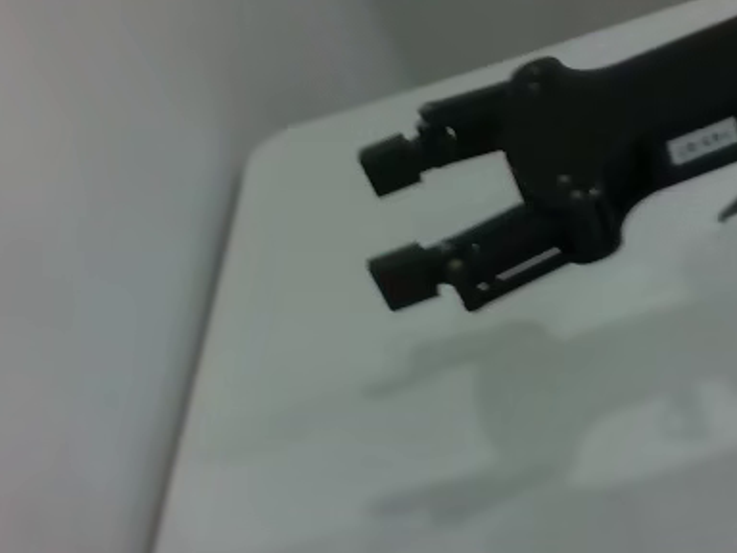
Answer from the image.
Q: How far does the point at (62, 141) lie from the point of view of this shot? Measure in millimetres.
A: 525 mm
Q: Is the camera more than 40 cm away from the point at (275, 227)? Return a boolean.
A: True
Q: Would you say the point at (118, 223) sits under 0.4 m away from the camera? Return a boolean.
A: False
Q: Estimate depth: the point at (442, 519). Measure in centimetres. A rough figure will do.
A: 46 cm
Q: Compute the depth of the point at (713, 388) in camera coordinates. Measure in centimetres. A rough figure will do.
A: 45 cm
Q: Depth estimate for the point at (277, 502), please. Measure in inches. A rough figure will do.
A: 20 in
